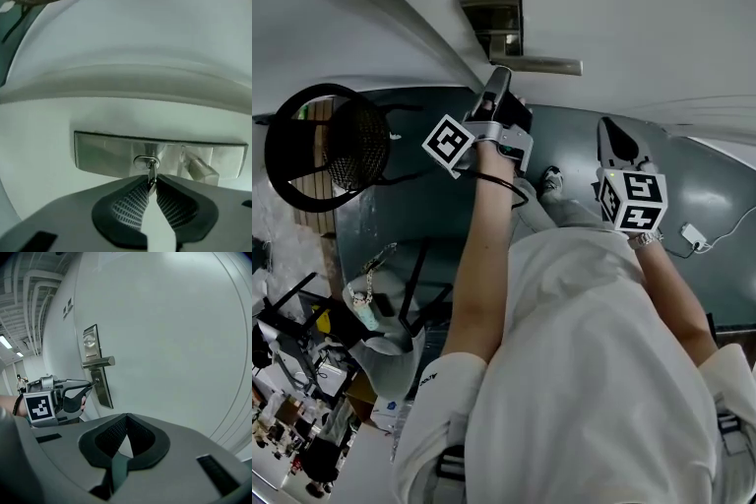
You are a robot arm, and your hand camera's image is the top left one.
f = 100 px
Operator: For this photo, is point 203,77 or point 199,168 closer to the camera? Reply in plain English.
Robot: Point 199,168 is in front.
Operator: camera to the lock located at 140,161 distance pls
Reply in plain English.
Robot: Somewhere near 138 millimetres.
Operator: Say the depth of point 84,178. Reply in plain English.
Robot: It's roughly 175 millimetres from the lens.
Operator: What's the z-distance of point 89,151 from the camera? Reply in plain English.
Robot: Its depth is about 159 millimetres.
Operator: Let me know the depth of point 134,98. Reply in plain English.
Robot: About 146 millimetres from the camera.
